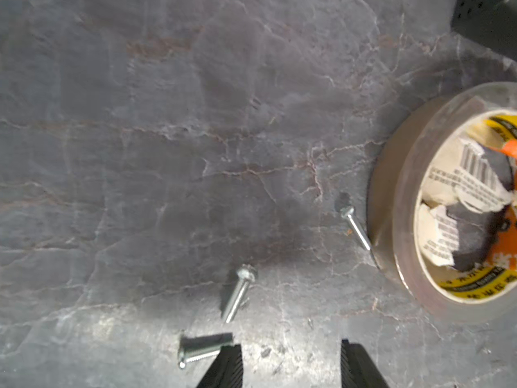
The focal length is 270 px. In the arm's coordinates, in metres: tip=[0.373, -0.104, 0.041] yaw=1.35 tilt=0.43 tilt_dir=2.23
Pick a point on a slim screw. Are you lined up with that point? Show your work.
Slim screw: at (247, 273)
Spot straight below the gripper: (269, 320)
Offset right in the picture ~ -0.009 m
Offset up in the picture ~ 0.023 m
Picture right, in the arm's axes = (cos(yaw), sin(yaw)) = (cos(1.35), sin(1.35)) = (0.219, 0.976)
Picture up, in the arm's axes = (-sin(yaw), cos(yaw)) = (-0.976, 0.219)
Move = offset right * picture right + offset up * picture up = -0.009 * (0.219, 0.976) + 0.023 * (-0.976, 0.219) = (-0.024, -0.004) m
Goal = tip + move = (0.373, -0.104) + (-0.024, -0.004) = (0.349, -0.108) m
Distance to move = sqrt((-0.024)**2 + (-0.004)**2) = 0.024 m
Lined up (within 0.02 m)? 0.024 >= 0.02, so no
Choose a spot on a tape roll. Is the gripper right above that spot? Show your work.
Tape roll: at (473, 295)
Spot straight below the gripper: (269, 320)
Offset right in the picture ~ 0.094 m
Offset up in the picture ~ 0.007 m
Picture right, in the arm's axes = (cos(yaw), sin(yaw)) = (cos(1.35), sin(1.35)) = (0.219, 0.976)
Picture up, in the arm's axes = (-sin(yaw), cos(yaw)) = (-0.976, 0.219)
Move = offset right * picture right + offset up * picture up = 0.094 * (0.219, 0.976) + 0.007 * (-0.976, 0.219) = (0.014, 0.093) m
Goal = tip + move = (0.373, -0.104) + (0.014, 0.093) = (0.387, -0.011) m
Distance to move = sqrt(0.014**2 + 0.093**2) = 0.094 m
Lined up (within 0.02 m)? 0.094 >= 0.02, so no
